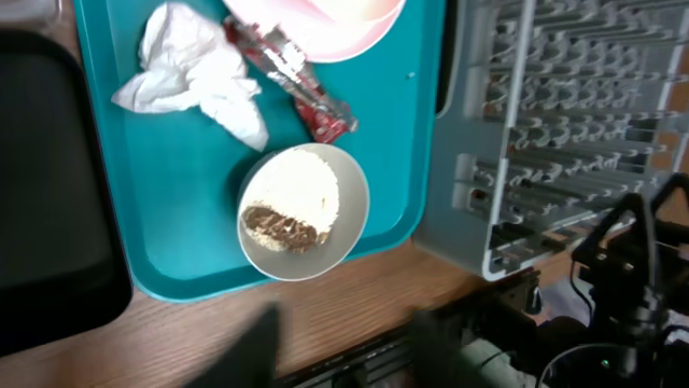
Hey, is the white tissue within 420 mm of your fingertips right now? Answer: yes
